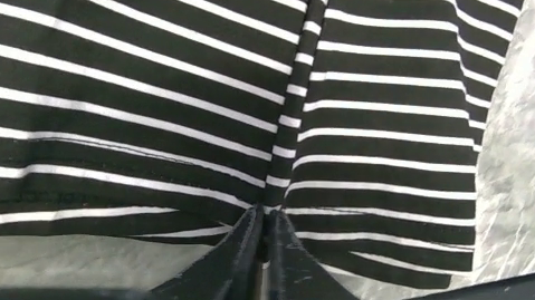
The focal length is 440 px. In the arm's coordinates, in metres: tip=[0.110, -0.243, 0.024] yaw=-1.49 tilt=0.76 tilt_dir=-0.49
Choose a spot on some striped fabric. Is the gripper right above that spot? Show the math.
Striped fabric: pixel (155, 66)
Spot straight below the gripper: (260, 213)
Offset right in the image ≈ -0.032 m
Offset up in the image ≈ 0.051 m
Image right, in the arm's axes = (cos(yaw), sin(yaw)) = (cos(-1.49), sin(-1.49)) = (0.081, -0.997)
Image up, in the arm's axes = (-sin(yaw), cos(yaw)) = (0.997, 0.081)
Move = offset right × image right + offset up × image up = -0.032 × (0.081, -0.997) + 0.051 × (0.997, 0.081) = (0.048, 0.036) m
Target = tip + move = (0.110, -0.243) + (0.048, 0.036) = (0.158, -0.207) m
Length of the move = √(0.048² + 0.036²) = 0.060 m
Lined up (within 0.02 m)? 0.060 ≥ 0.02, so no
